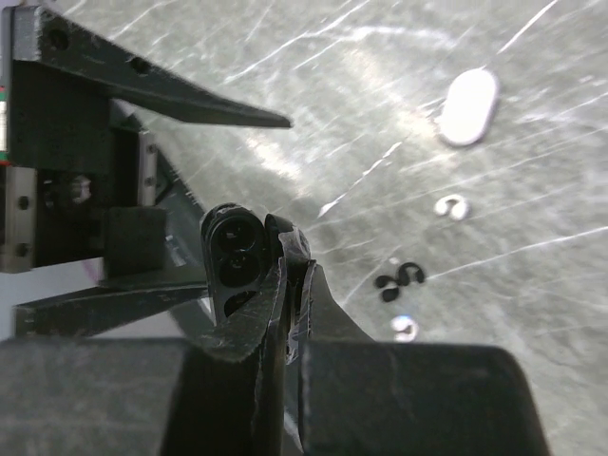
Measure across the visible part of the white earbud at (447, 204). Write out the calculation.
Actual span ≈ 2.9 cm
Edges: (437, 201), (468, 211)
Apparent span = √((468 - 437)² + (211 - 201)²) = 33 px
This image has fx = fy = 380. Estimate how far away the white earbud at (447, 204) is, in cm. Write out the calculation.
Depth = focal length · actual span / apparent span = 380 · 2.9 / 33 = 33.4 cm
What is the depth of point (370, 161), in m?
0.378
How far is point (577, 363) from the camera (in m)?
0.317
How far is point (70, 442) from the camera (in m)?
0.029
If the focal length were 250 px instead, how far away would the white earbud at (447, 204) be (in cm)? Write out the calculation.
Depth = focal length · actual span / apparent span = 250 · 2.9 / 33 = 22.0 cm
